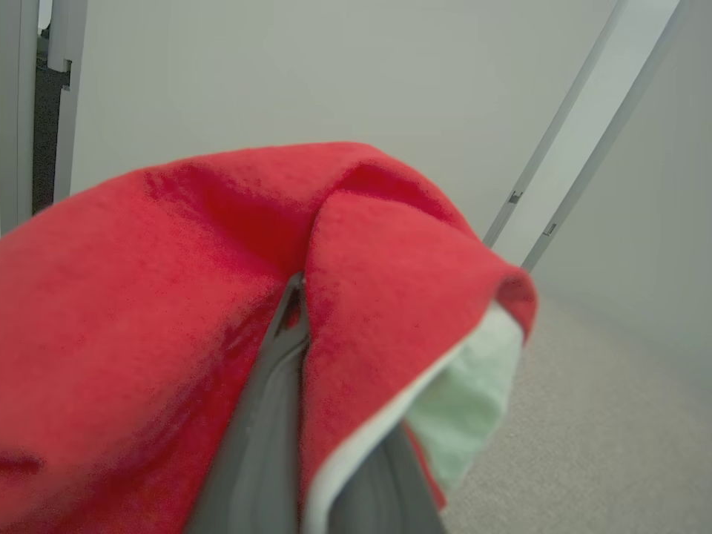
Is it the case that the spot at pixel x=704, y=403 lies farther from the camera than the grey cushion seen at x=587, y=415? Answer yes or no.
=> yes
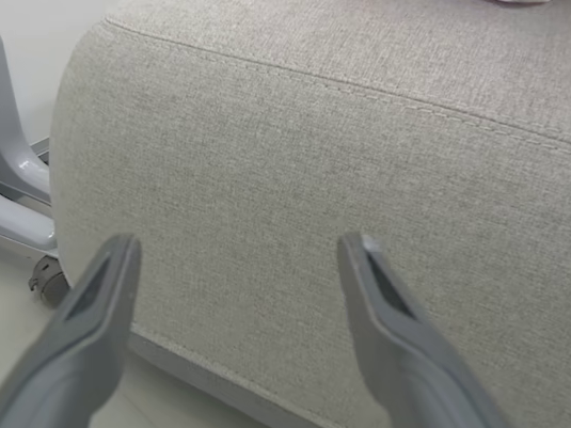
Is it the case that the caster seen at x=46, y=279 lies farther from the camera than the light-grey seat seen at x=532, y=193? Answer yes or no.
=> yes
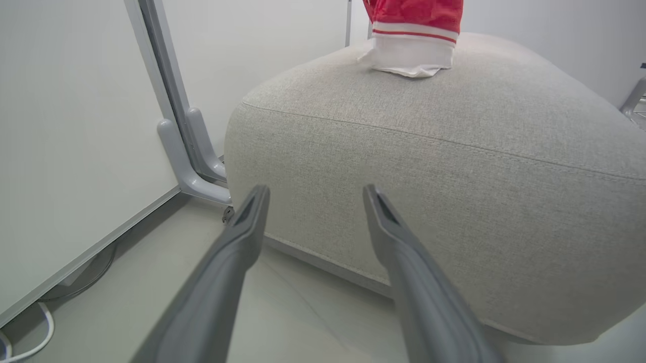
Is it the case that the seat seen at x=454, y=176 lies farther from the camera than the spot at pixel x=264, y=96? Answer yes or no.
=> no
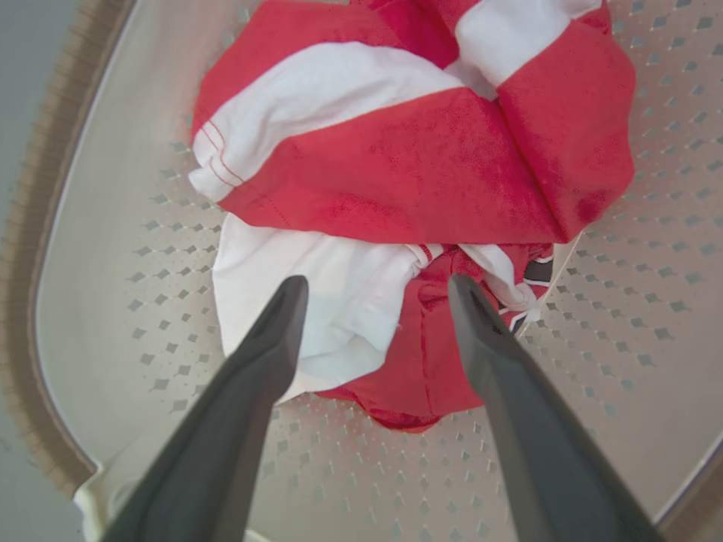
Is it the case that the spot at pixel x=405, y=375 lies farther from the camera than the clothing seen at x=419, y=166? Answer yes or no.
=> yes
